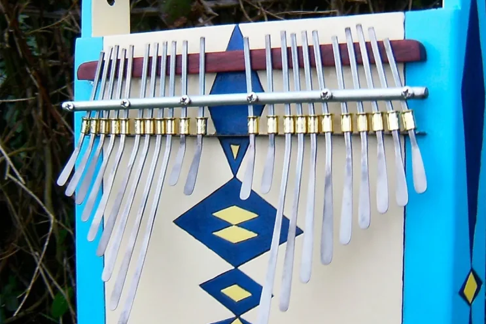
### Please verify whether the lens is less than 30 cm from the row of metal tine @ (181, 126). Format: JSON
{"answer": false}

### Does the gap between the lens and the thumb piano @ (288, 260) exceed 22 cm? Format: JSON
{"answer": true}

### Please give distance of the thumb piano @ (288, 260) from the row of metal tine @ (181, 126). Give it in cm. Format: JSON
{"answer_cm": 12.4}

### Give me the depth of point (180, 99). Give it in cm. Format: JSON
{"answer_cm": 57.4}

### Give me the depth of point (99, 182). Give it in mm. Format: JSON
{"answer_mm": 610}

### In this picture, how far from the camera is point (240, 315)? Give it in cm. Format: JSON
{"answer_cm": 59.8}

